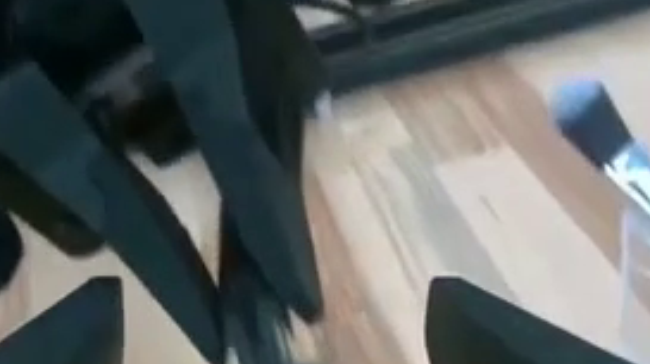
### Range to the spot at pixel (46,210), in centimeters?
~15 cm

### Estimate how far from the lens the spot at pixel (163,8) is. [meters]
~0.16 m

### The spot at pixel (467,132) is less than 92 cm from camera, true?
Yes

